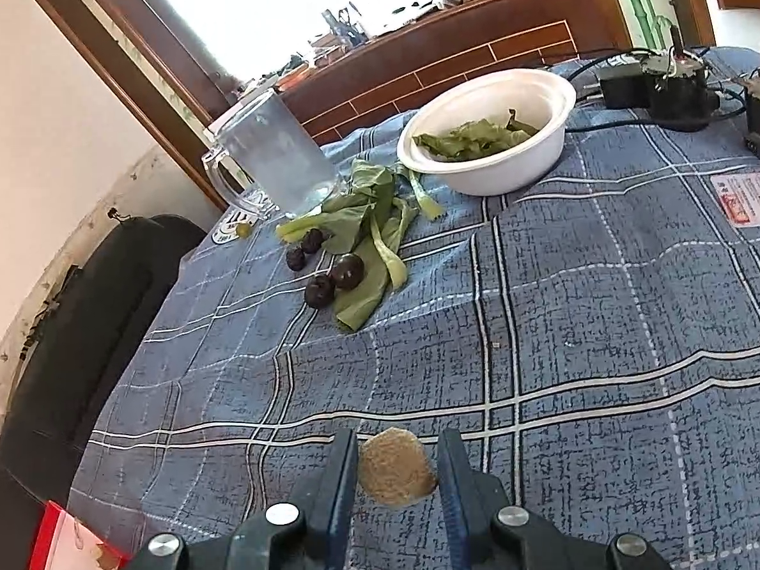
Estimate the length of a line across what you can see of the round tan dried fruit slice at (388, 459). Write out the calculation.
Actual size ≈ 2.6 cm
Endpoints: (376, 434), (411, 505)
Size in pixels = √((411 − 376)² + (505 − 434)²) = 79 px
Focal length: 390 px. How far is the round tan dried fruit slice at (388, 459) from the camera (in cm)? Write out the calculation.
Depth = focal length × actual size ÷ size in pixels = 390 × 2.6 ÷ 79 = 12.8 cm
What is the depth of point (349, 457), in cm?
10.4
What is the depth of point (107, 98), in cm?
104.8
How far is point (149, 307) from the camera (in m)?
1.058
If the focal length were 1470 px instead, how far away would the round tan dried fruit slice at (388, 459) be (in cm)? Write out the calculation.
Depth = focal length × actual size ÷ size in pixels = 1470 × 2.6 ÷ 79 = 48.4 cm
